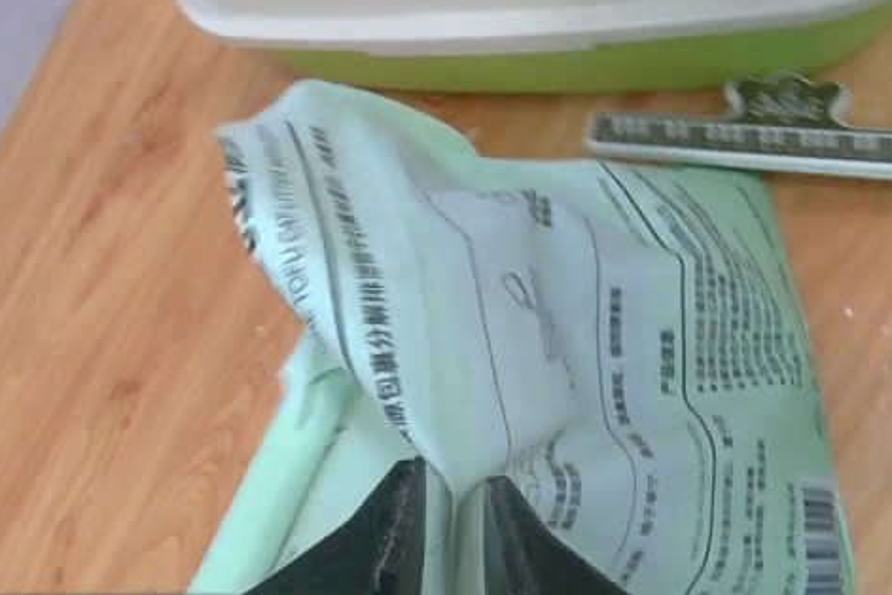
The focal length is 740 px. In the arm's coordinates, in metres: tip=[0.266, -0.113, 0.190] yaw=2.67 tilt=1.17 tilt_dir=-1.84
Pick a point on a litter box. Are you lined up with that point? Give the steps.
Litter box: pixel (459, 10)
Where the gripper would land if lowered straight down: (453, 483)
Offset right in the image ≈ -0.044 m
Offset up in the image ≈ 0.196 m
Image right, in the arm's axes = (cos(yaw), sin(yaw)) = (cos(2.67), sin(2.67)) = (-0.891, 0.454)
Image up, in the arm's axes = (-sin(yaw), cos(yaw)) = (-0.454, -0.891)
Move = offset right × image right + offset up × image up = -0.044 × (-0.891, 0.454) + 0.196 × (-0.454, -0.891) = (-0.050, -0.195) m
Goal = tip + move = (0.266, -0.113) + (-0.050, -0.195) = (0.216, -0.308) m
Distance to move = √((-0.050)² + (-0.195)²) = 0.201 m
Lined up (within 0.02 m)? 0.201 ≥ 0.02, so no
